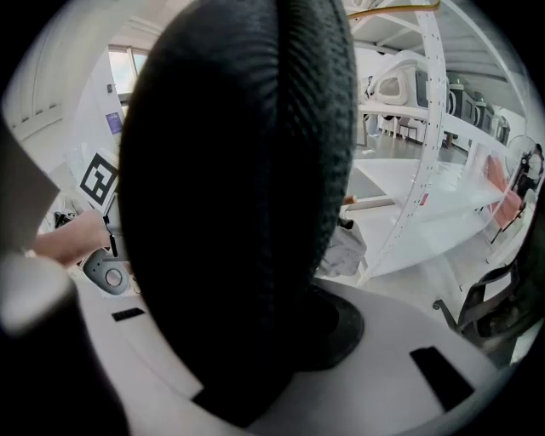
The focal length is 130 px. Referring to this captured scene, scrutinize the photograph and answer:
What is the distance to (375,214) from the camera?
3.151 ft

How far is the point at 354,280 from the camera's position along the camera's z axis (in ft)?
2.519

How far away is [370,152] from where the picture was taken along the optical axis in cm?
174.2

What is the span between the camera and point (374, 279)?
0.676 metres

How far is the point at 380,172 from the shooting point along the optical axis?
609mm

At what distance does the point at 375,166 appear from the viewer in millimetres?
663

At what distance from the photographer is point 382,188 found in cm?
50.0

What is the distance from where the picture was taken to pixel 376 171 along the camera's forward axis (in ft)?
2.032

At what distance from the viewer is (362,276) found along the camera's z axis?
69.4 centimetres
